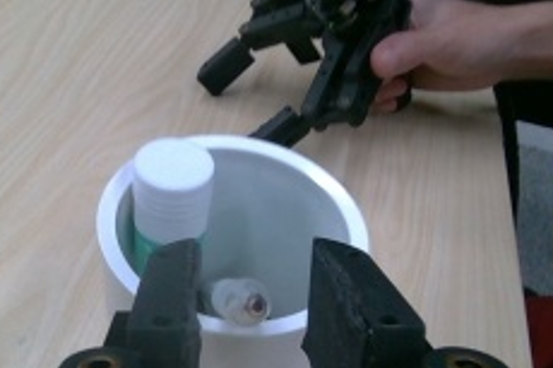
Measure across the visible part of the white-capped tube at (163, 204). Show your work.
Real span ≈ 2.4 cm
Edge pixels: (133, 204), (210, 204)
Span in pixels = 210 - 133 = 77 px
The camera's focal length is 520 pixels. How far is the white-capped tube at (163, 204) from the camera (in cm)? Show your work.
Distance = focal length · real span / span in pixels = 520 · 2.4 / 77 = 16.2 cm
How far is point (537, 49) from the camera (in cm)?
32.1
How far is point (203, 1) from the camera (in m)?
0.48
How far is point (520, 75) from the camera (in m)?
0.34
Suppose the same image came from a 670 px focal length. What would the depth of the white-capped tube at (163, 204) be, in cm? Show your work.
Distance = focal length · real span / span in pixels = 670 · 2.4 / 77 = 20.9 cm
